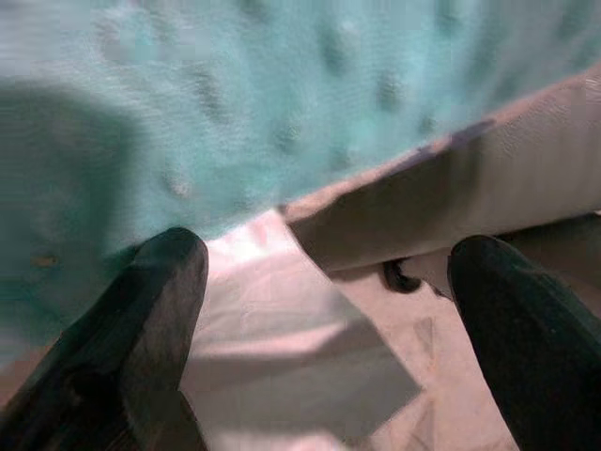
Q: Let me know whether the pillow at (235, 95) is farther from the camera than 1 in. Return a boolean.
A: true
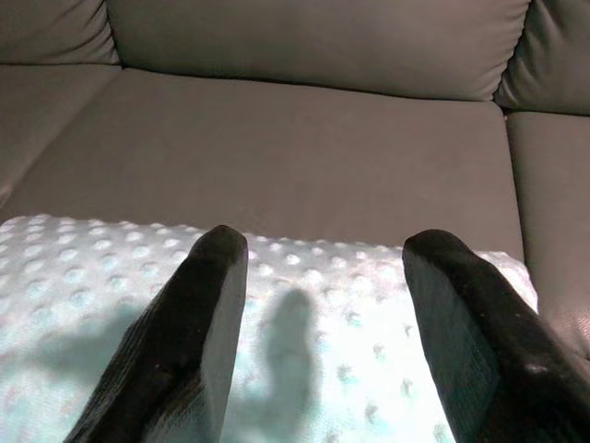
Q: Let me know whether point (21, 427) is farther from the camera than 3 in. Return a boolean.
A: true
